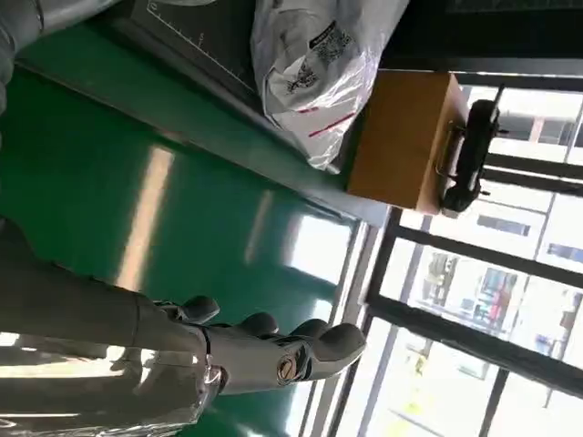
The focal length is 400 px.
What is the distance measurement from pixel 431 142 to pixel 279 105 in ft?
1.127

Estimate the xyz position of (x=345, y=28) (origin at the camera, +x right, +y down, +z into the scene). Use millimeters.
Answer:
(42, -149, 312)

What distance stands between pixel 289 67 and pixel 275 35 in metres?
0.028

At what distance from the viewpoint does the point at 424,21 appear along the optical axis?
476 mm

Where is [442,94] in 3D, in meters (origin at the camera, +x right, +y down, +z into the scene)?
(0.216, -0.180, 0.585)

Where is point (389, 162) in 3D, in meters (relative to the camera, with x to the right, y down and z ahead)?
(0.148, -0.086, 0.617)

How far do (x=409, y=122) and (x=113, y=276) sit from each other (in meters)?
0.472

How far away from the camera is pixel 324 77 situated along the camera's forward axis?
31.5 centimetres

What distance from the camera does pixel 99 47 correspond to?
251mm

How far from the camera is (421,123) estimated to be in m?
0.597

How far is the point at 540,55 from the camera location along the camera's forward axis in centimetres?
42.0

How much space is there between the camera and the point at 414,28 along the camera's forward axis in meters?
0.481

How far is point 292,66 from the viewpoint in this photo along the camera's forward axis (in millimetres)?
313

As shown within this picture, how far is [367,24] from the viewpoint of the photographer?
1.007 ft

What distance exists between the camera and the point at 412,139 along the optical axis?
1.977 feet
